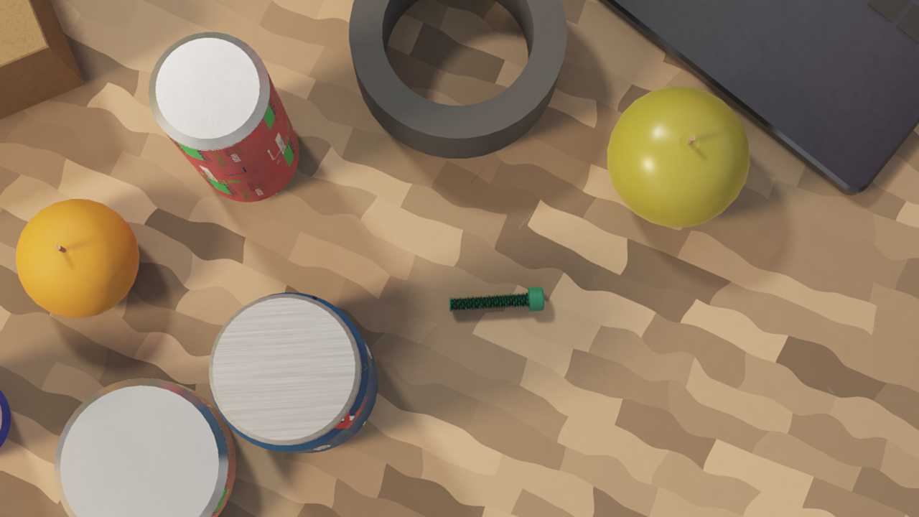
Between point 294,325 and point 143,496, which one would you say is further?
point 143,496

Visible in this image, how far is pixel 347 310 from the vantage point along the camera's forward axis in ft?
2.42

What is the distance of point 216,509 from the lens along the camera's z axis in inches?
27.42

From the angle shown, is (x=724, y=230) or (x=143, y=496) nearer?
(x=143, y=496)

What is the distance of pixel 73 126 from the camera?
75.1cm

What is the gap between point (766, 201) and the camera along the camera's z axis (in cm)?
74.9

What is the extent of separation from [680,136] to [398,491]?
229 mm

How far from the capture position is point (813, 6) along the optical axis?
75.2 cm

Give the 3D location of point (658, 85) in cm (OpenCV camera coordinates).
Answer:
(10.6, -9.2, 75.7)

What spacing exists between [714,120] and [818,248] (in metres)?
0.10

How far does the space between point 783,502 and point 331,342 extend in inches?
10.28

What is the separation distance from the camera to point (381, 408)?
73.2 cm

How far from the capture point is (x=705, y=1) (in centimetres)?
75.2

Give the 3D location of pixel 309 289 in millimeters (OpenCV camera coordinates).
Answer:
(-78, 16, 740)

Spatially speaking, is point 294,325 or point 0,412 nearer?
point 294,325

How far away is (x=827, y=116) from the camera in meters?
0.74

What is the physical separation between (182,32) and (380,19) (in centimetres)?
11.8
